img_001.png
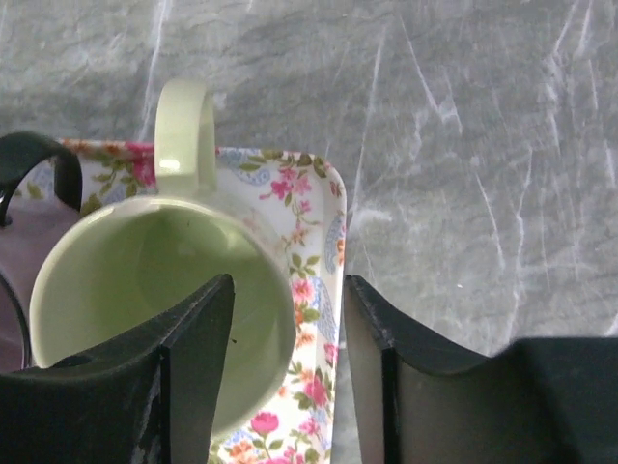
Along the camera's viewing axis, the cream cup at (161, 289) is 214 mm out.
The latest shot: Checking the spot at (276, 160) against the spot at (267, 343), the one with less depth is the spot at (267, 343).
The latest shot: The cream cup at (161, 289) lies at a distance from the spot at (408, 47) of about 178 mm.
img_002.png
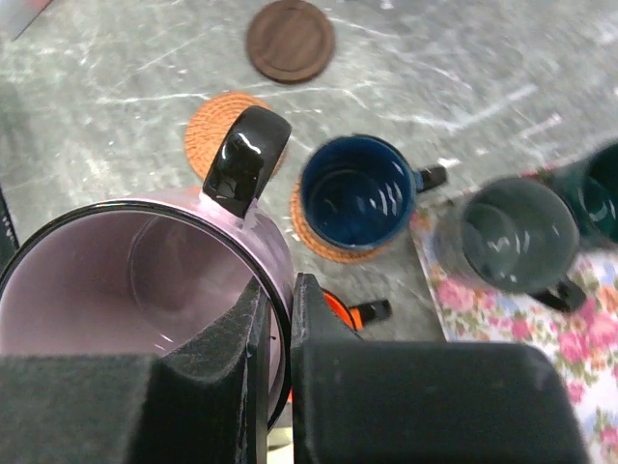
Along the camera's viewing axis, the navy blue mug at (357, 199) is 386 mm out.
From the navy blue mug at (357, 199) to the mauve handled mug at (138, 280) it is 243 mm.
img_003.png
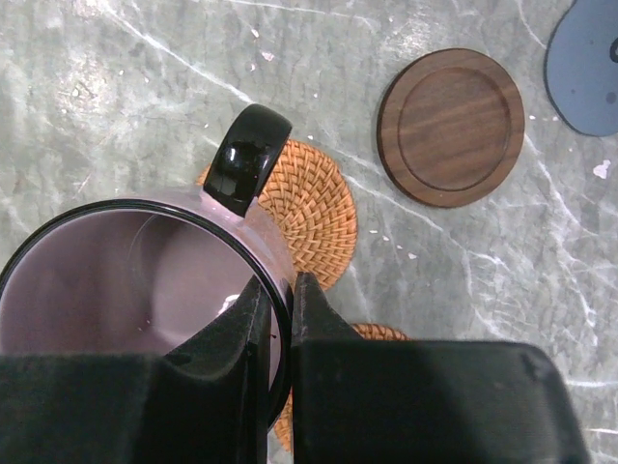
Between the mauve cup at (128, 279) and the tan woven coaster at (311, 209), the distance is 106 mm.
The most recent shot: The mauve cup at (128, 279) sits 178 mm from the camera.
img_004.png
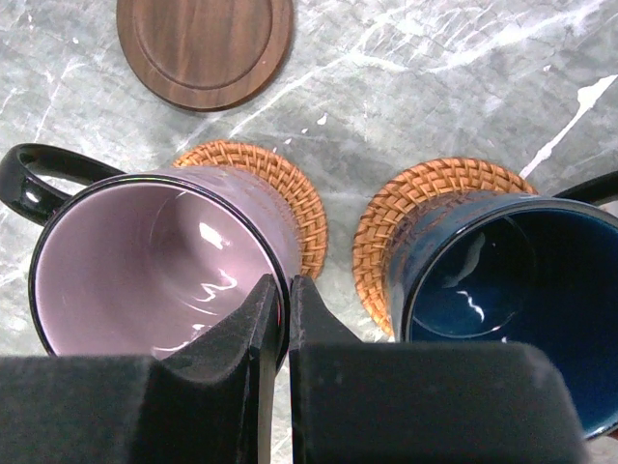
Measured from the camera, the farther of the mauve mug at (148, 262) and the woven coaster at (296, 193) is the woven coaster.
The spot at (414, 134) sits 218 mm from the camera.
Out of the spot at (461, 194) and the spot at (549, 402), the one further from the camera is the spot at (461, 194).
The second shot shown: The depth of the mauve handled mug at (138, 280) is 179 mm.
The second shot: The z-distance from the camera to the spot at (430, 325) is 395 mm.
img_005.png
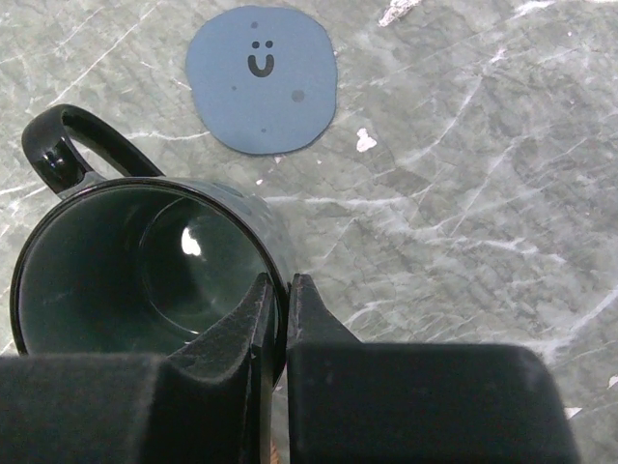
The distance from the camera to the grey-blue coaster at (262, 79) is 231 mm.
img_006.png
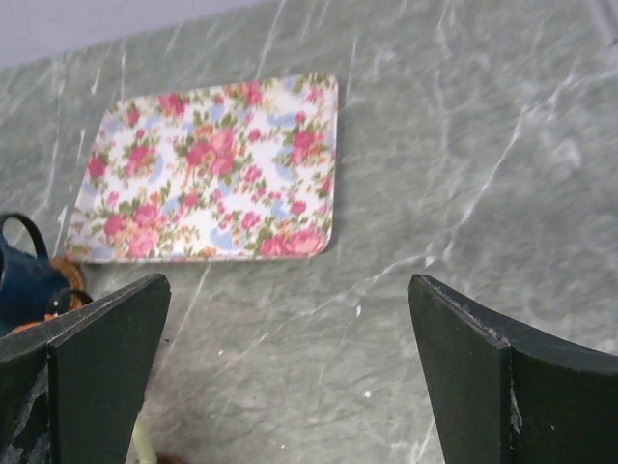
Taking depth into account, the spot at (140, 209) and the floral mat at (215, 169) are 95 mm apart.
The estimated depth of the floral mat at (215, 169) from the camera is 456 mm.
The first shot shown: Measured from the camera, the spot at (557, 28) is 219 mm away.
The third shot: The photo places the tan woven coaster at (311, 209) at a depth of 240 mm.
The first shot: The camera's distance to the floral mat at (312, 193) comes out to 222 mm.
